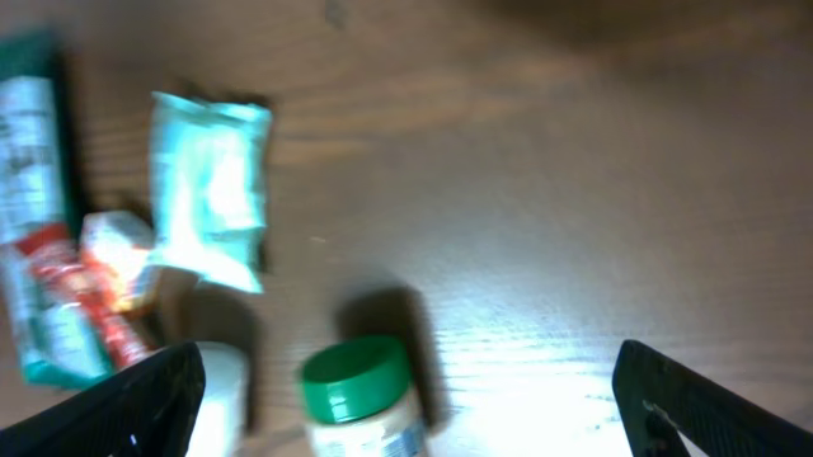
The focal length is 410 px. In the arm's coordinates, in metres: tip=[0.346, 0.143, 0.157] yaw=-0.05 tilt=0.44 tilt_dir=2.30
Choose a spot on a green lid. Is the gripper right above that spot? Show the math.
Green lid: pixel (353, 382)
Where the gripper would land: (489, 253)
Gap right in the image ≈ -0.064 m
Gap up in the image ≈ -0.065 m
Image right, in the arm's axes = (cos(yaw), sin(yaw)) = (cos(-0.05), sin(-0.05)) = (0.999, -0.050)
Image up, in the arm's axes = (-sin(yaw), cos(yaw)) = (0.050, 0.999)
Move = gap right · image right + gap up · image up = -0.064 · (0.999, -0.050) + (-0.065) · (0.050, 0.999) = (-0.067, -0.062) m
New position = tip + move = (0.346, 0.143) + (-0.067, -0.062) = (0.279, 0.081) m
Distance to move = √((-0.067)² + (-0.062)²) = 0.091 m
Lined up (within 0.02 m)? 0.091 ≥ 0.02, so no
